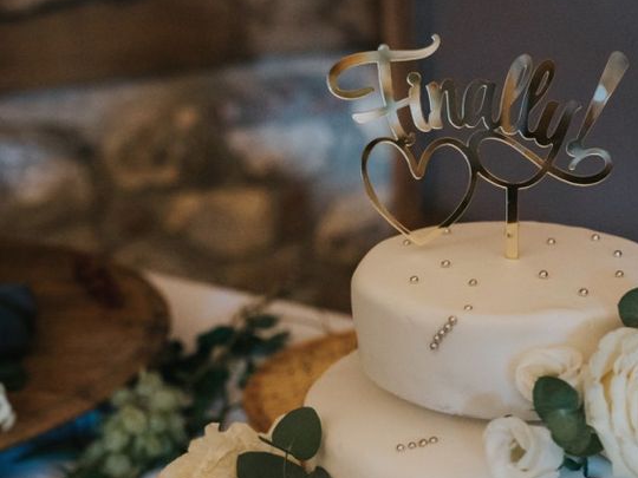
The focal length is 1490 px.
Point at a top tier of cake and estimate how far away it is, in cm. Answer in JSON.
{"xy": [489, 309], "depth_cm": 66.7}
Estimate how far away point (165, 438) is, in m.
0.965
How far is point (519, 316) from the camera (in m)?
0.660
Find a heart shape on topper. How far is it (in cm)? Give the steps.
Position in the image: (418, 176)
Edges: (362, 171), (473, 192)
Apparent size = √((473 − 362)² + (192 − 171)²) = 113 px
Real size ≈ 5.6 cm
Depth = focal length × real size / apparent size = 1490 × 5.6 / 113 = 73.8 cm
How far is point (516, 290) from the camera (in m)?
0.687
